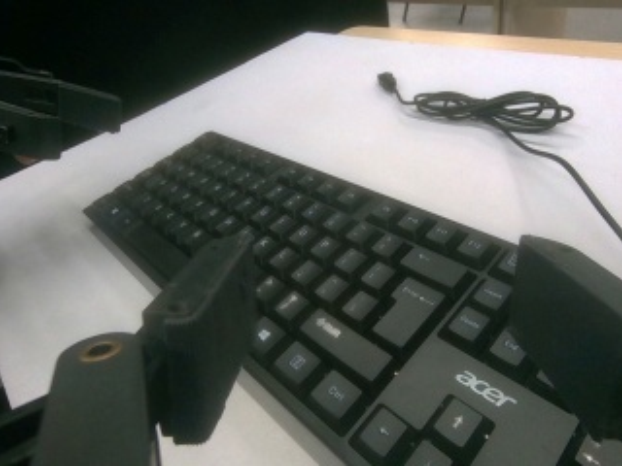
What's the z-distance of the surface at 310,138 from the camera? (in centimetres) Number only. 38
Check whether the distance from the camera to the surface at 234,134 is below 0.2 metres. No
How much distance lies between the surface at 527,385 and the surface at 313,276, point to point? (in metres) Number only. 0.11
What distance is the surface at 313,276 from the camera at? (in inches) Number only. 9
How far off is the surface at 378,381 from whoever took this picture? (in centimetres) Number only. 17
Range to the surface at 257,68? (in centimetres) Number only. 56
